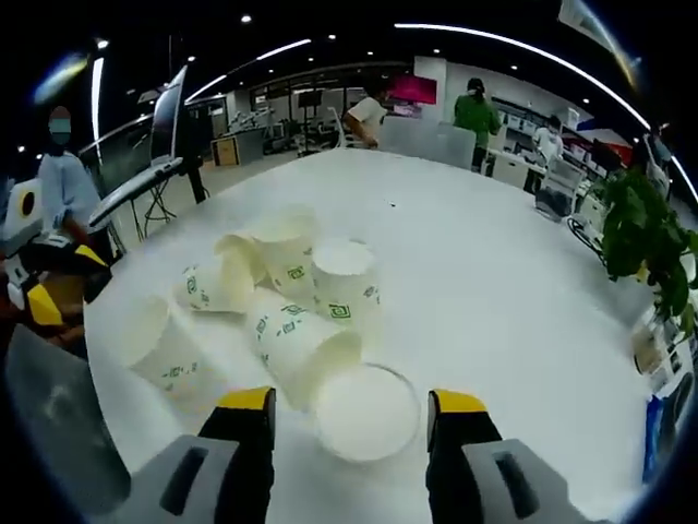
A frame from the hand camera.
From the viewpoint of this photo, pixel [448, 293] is 274 millimetres away.
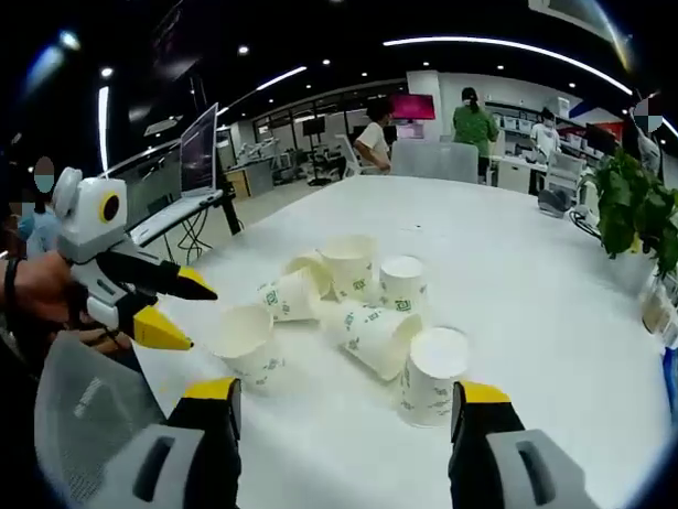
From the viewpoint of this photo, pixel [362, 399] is 205 millimetres away.
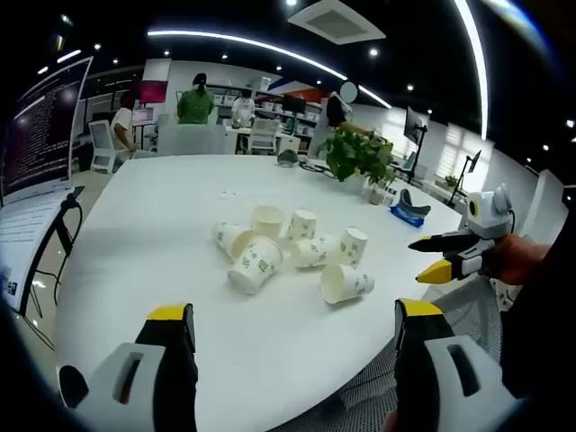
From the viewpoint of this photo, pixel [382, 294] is 355 millimetres away.
